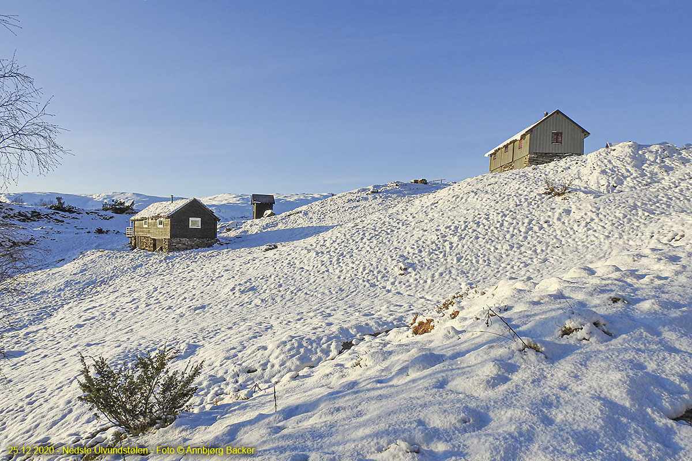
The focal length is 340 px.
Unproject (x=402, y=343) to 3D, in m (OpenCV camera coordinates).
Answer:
(1.13, 2.26, 6.86)

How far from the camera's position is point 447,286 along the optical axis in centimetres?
1398

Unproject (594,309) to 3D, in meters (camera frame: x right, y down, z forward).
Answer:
(4.11, 1.31, 5.69)

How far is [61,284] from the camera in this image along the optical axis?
2186 centimetres

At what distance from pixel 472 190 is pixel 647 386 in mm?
22544

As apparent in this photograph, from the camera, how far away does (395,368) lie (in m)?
5.43

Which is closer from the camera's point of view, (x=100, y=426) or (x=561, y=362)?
(x=561, y=362)

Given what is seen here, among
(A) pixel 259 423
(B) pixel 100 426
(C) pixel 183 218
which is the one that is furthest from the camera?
(C) pixel 183 218

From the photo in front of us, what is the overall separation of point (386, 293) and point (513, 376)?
32.0ft

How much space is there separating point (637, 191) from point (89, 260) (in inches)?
1456

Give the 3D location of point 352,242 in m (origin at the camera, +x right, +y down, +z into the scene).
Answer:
(0.40, 0.72, 21.00)

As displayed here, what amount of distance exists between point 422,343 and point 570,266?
10.2m

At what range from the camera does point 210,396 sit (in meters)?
6.98

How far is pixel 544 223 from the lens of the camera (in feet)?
58.5

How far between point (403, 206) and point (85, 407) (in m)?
24.5

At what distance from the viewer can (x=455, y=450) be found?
3.36m

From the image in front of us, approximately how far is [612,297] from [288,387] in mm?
5981

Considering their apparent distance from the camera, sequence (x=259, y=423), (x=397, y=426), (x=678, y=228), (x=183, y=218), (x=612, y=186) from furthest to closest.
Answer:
(x=183, y=218) → (x=612, y=186) → (x=678, y=228) → (x=259, y=423) → (x=397, y=426)

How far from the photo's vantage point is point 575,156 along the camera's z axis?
26.6 m

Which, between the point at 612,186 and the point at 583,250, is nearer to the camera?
the point at 583,250

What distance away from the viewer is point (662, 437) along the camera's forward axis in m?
3.35

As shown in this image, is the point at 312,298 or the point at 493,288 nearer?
the point at 493,288

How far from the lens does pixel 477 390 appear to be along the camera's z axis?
4.33 meters
